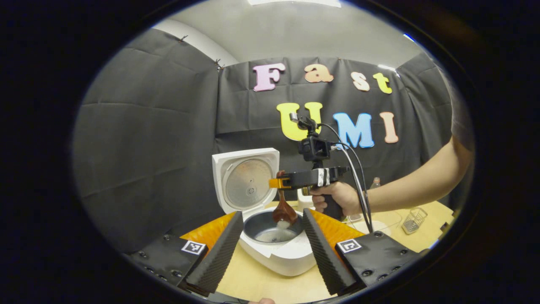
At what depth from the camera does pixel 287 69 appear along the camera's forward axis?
0.958 metres

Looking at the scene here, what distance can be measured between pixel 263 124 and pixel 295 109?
0.279 m

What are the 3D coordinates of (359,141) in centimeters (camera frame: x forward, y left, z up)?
(91.4, -70.5, 11.2)

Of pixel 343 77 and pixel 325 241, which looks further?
pixel 343 77

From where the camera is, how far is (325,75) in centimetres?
91.7

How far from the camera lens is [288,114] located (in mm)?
972

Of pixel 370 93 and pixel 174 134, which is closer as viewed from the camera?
pixel 174 134

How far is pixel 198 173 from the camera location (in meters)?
0.843

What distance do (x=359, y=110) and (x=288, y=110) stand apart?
0.613 metres

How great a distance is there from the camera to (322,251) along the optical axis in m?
0.067

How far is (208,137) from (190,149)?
0.675 feet

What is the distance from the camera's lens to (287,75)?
37.86 inches

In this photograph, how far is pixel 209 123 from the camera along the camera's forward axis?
97.3 cm

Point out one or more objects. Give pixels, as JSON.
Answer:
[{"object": "wooden spoon", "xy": [283, 211]}, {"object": "white rice cooker", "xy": [274, 242]}, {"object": "table", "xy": [257, 283]}, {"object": "chopstick holder", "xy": [414, 219]}]

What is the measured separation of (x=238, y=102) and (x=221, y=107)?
0.153 meters

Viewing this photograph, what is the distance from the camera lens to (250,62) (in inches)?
38.86

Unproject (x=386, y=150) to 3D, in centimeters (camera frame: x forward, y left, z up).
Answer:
(87.4, -102.2, 3.4)

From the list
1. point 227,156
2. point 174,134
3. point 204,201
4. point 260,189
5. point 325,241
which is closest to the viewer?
point 325,241
